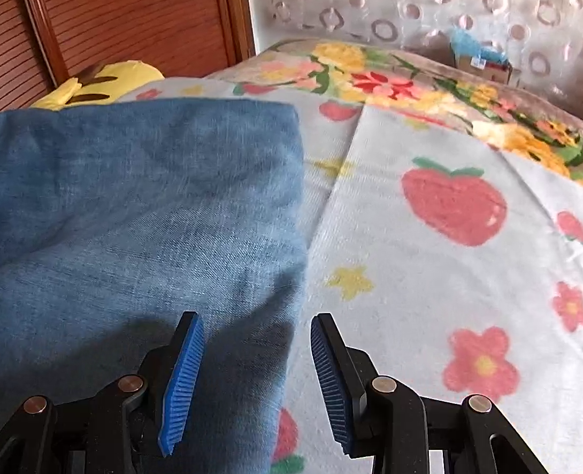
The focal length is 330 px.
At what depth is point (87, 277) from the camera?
5.00 inches

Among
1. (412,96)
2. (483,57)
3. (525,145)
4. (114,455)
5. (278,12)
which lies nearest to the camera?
(114,455)

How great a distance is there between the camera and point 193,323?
101mm

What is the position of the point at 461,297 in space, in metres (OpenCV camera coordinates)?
(0.086, 0.029, 0.153)

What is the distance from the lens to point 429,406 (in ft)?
0.24

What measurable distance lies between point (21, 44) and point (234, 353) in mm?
824

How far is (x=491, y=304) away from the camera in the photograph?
0.15m

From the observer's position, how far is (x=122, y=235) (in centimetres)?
14.3

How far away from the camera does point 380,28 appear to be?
5.347ft

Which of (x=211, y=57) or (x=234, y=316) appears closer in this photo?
(x=234, y=316)

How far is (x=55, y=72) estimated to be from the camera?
57.4 cm

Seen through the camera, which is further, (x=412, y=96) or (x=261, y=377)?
(x=412, y=96)

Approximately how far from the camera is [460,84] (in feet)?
3.37

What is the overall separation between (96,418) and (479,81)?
1414mm

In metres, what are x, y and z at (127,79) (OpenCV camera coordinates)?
(-0.361, -0.360, 0.637)

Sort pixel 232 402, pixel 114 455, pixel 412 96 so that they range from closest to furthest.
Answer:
1. pixel 114 455
2. pixel 232 402
3. pixel 412 96

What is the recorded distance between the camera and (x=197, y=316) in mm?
106

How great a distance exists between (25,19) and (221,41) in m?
0.74

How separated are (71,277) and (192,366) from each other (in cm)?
7.8

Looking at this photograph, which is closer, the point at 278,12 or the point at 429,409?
the point at 429,409

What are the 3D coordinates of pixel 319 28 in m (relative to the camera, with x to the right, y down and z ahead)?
(0.206, -1.292, 1.801)

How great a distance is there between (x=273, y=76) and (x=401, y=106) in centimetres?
43.0

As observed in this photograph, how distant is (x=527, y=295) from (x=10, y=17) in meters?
0.93
